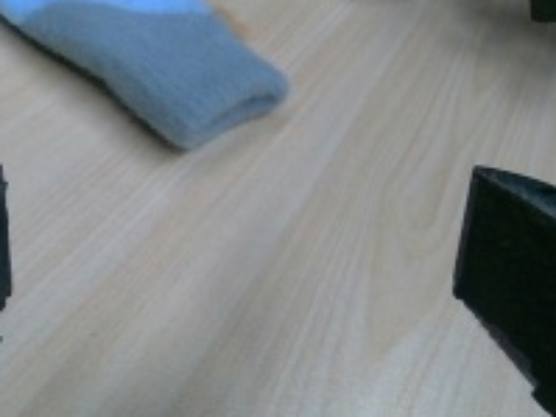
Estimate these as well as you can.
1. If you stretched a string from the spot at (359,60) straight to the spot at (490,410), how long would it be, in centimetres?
~14.4 cm
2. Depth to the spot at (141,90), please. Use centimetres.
~16.9 cm
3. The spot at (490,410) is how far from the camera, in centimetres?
~17.3 cm
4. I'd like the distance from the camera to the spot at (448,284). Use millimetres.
~195 mm
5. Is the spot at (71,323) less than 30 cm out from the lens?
yes
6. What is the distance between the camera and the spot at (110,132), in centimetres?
~17.4 cm
